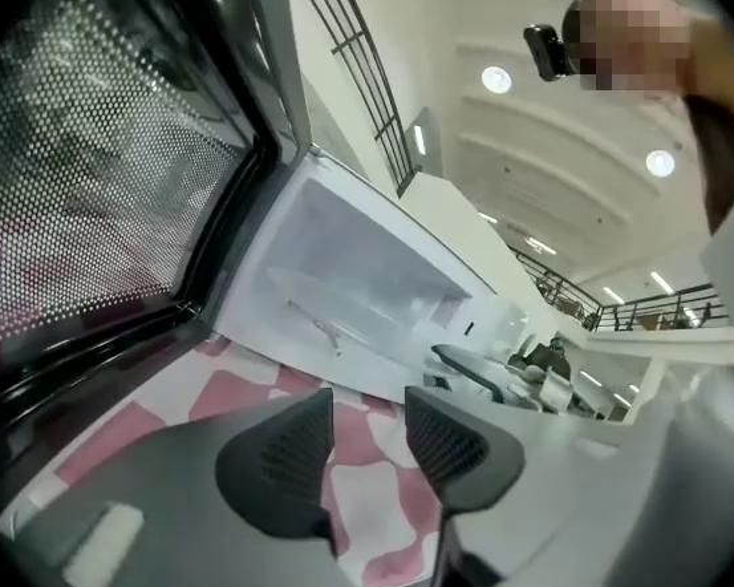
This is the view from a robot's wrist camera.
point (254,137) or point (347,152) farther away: point (347,152)
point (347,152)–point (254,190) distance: 282.7 centimeters
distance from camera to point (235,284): 21.5 centimeters
